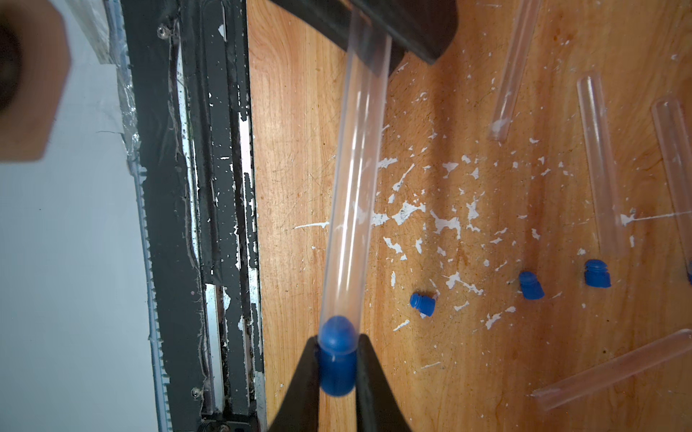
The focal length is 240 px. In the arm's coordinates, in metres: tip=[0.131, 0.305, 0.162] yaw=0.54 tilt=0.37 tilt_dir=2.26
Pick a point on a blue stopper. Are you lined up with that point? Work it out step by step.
Blue stopper: pixel (336, 368)
Where the gripper would land: (348, 250)
Offset right in the image ≈ -0.001 m
Offset up in the image ≈ 0.005 m, ignoring height (the point only appears below the landing spot because of the viewpoint)
Image right, in the arm's axes = (cos(yaw), sin(yaw)) = (cos(0.54), sin(0.54)) = (0.858, 0.514)
Image up, in the arm's axes = (-sin(yaw), cos(yaw)) = (-0.514, 0.858)
Move = offset right × image right + offset up × image up = -0.001 × (0.858, 0.514) + 0.005 × (-0.514, 0.858) = (-0.003, 0.004) m
New position = tip + move = (0.131, 0.305) + (-0.003, 0.004) = (0.128, 0.309) m
Distance to move = √((-0.003)² + 0.004²) = 0.005 m
Lined up (within 0.02 m)? 0.005 < 0.02, so yes
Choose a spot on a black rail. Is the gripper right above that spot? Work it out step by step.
Black rail: pixel (210, 225)
Where the gripper would land: (348, 250)
Offset right in the image ≈ -0.145 m
Offset up in the image ≈ 0.021 m
Image right, in the arm's axes = (cos(yaw), sin(yaw)) = (cos(0.54), sin(0.54)) = (0.858, 0.514)
Image up, in the arm's axes = (-sin(yaw), cos(yaw)) = (-0.514, 0.858)
Move = offset right × image right + offset up × image up = -0.145 × (0.858, 0.514) + 0.021 × (-0.514, 0.858) = (-0.135, -0.057) m
New position = tip + move = (0.131, 0.305) + (-0.135, -0.057) = (-0.004, 0.248) m
Distance to move = √((-0.135)² + (-0.057)²) = 0.147 m
Lined up (within 0.02 m)? 0.147 ≥ 0.02, so no
